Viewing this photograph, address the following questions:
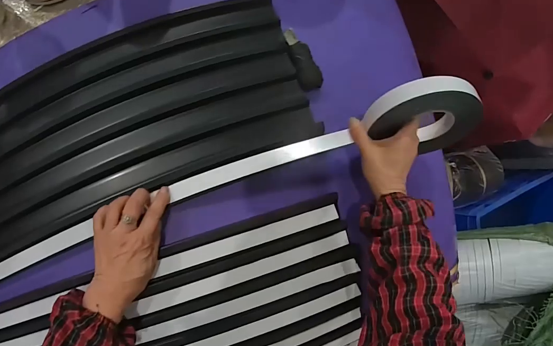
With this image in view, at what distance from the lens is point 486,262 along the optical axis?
66.1 centimetres

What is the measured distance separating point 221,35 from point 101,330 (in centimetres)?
37.2

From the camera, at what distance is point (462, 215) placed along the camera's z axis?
96.9cm

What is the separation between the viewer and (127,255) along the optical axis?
31.0 centimetres

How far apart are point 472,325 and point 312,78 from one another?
2.996 ft

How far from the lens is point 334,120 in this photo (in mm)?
431

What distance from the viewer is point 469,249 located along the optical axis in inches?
27.29

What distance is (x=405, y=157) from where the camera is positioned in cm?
36.9

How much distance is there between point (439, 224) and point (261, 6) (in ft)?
1.414

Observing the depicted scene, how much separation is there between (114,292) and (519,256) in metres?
0.837

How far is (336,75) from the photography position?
17.29 inches

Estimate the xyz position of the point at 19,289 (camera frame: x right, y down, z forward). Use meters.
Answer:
(-0.334, 0.131, 0.303)

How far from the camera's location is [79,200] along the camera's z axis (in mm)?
327

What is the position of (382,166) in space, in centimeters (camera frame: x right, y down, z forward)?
(12.4, -1.1, 37.2)

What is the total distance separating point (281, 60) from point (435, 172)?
0.302 meters

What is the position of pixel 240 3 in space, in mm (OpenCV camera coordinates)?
(-45, -233, 396)

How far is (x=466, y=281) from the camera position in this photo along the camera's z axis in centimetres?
66.9

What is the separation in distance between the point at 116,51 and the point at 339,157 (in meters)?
0.329
